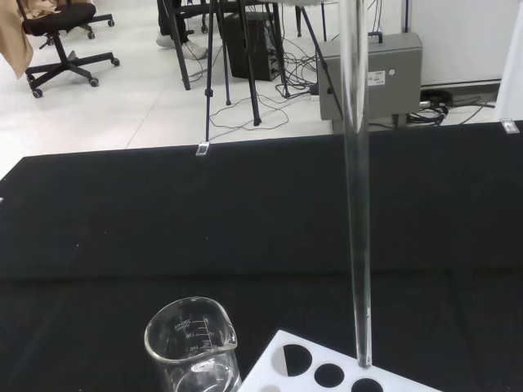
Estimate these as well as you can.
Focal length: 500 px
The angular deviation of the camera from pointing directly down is 57°.
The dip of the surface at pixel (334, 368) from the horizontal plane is 2°.
